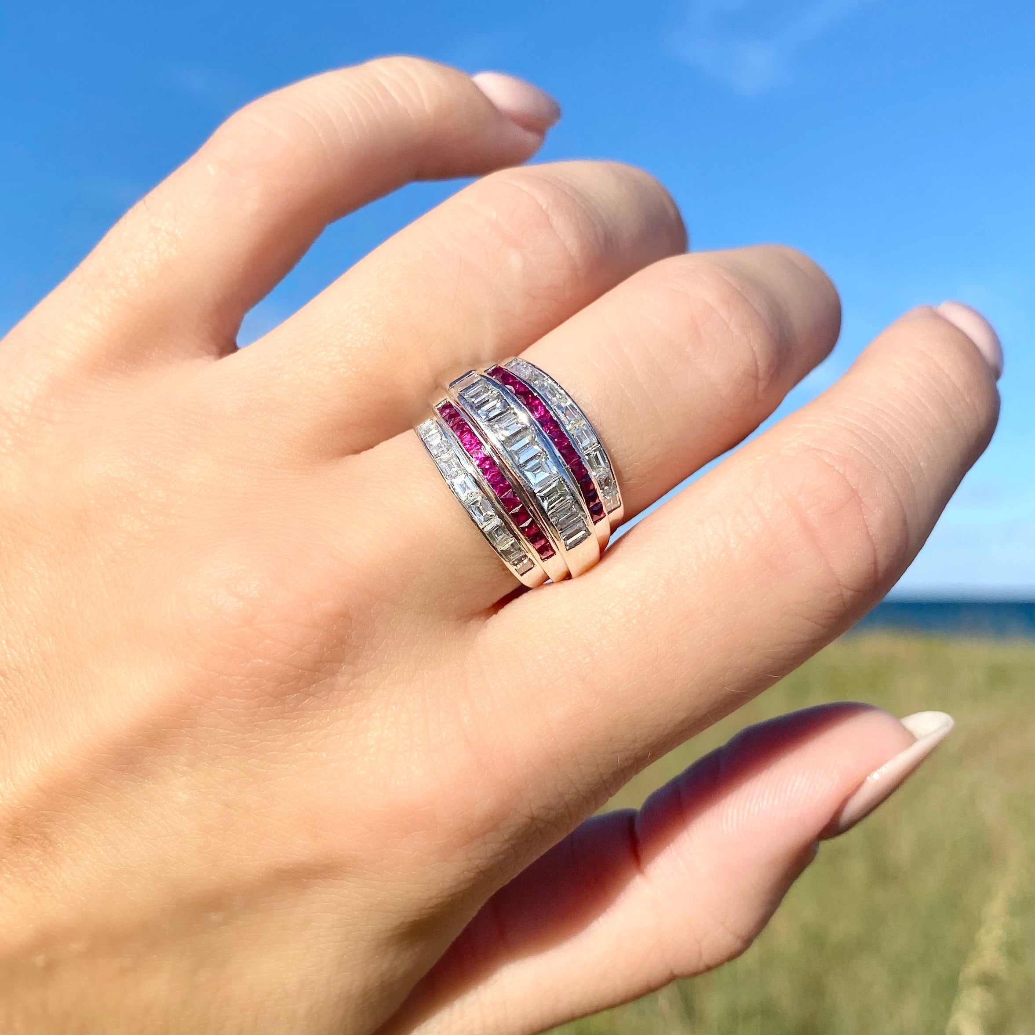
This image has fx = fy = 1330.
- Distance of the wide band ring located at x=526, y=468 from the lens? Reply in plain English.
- From the lens, the wide band ring located at x=526, y=468 is about 4.2 inches away.
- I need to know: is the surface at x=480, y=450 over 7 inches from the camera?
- No.
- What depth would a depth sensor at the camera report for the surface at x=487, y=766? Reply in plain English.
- The surface at x=487, y=766 is at a depth of 4.2 inches.
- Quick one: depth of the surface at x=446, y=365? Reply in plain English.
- Seen from the camera, the surface at x=446, y=365 lies at a depth of 4.6 inches.
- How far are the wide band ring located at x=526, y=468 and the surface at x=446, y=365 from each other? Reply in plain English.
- Measured point to point, the wide band ring located at x=526, y=468 and the surface at x=446, y=365 are 0.6 inches apart.
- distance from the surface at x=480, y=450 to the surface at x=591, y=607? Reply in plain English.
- The direct distance between the surface at x=480, y=450 and the surface at x=591, y=607 works out to 0.6 inches.
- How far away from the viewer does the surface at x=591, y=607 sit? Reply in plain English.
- The surface at x=591, y=607 appears at a camera distance of 4.3 inches.
